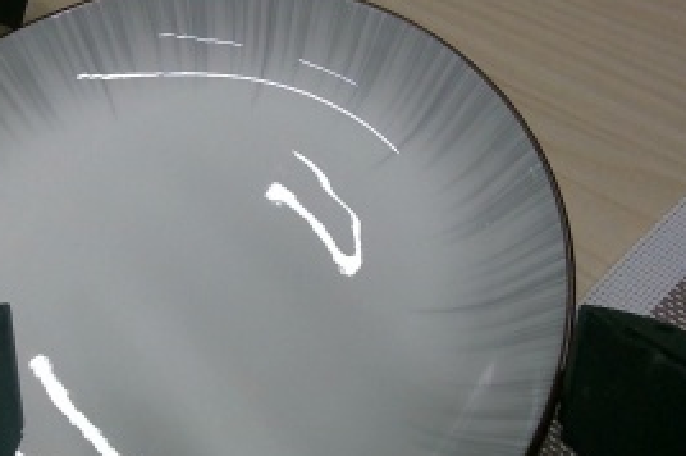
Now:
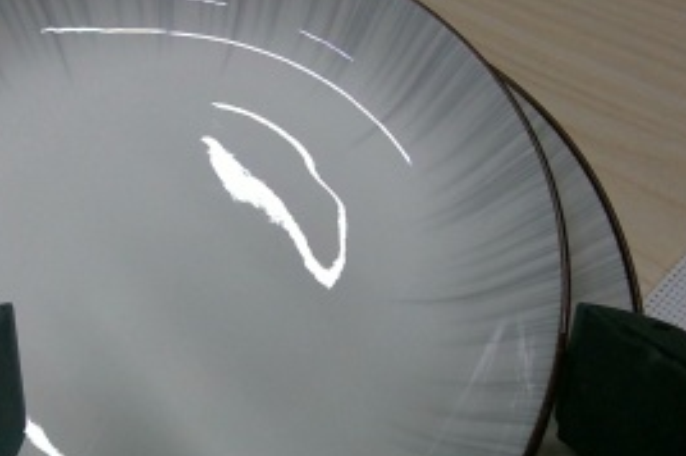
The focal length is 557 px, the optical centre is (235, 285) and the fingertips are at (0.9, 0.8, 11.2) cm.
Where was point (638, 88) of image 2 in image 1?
[595, 101]
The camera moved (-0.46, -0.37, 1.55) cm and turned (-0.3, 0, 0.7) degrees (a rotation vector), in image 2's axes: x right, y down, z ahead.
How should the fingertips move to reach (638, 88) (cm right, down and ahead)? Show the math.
Same point in image 1: (595, 101)
Lens distortion: small
Without the rotation = (595, 101) rotated by (0.3, 0, -0.7) degrees = (593, 93)
Parallax in x = 593 - 638 = -45 px
Pixels from centre = 593 - 235 = 358 px
Depth = (focal length * move right - pixels from centre * move ahead) / parallax = (557 * (-0.46) - 358 * 1.55) / (-45) = (-256.22 - 554.9) / (-45) = -811.12 / (-45) = 18.0 cm
Right of the camera ~ 13.2 cm
Down from the camera ~ -6.5 cm
Offset = (right, down, depth) - fingertips = (13.2, -6.5, 18.0) - (0.9, 0.8, 11.2) = (12.3, -7.3, 6.8) cm
Would the fingertips close on that exact spot? no
